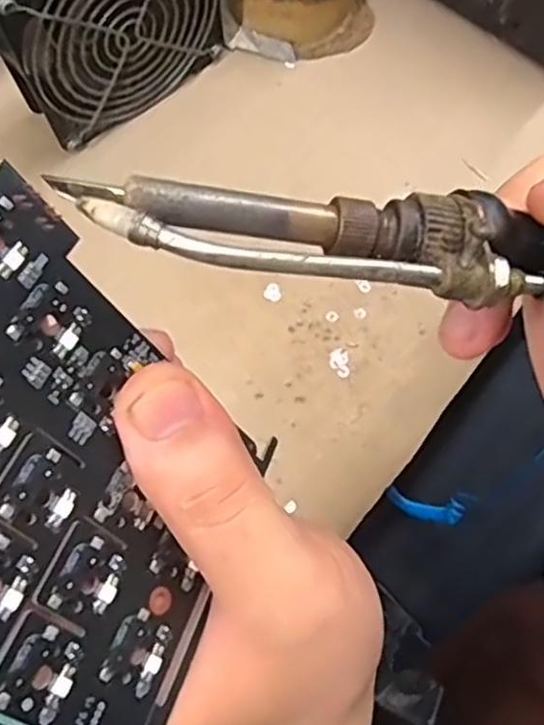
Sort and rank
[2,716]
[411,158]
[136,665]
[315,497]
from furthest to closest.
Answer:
[411,158] > [315,497] > [136,665] > [2,716]

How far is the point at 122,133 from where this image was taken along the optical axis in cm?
43.0

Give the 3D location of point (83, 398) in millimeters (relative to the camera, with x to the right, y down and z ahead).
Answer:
(-40, 8, 151)

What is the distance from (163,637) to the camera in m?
0.160

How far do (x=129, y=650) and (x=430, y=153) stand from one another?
1.138ft

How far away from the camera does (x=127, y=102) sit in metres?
0.418

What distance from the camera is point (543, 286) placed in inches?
5.56

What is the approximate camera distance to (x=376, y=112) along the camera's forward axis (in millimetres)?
429

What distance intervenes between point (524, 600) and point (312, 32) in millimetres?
364

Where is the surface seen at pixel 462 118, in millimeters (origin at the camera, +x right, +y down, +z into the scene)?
(114, -146, 422)

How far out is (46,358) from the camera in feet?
0.475

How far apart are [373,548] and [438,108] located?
0.311m

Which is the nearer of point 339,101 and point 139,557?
point 139,557

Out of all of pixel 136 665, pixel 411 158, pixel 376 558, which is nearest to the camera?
pixel 136 665

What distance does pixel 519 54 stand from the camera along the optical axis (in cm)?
43.1

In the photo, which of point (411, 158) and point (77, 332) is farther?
point (411, 158)

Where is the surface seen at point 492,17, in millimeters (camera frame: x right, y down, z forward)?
(133, -208, 425)

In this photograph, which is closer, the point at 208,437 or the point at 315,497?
the point at 208,437

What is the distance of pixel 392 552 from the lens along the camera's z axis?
0.532 meters

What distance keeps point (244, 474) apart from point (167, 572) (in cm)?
3.1

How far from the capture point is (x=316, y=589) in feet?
0.517
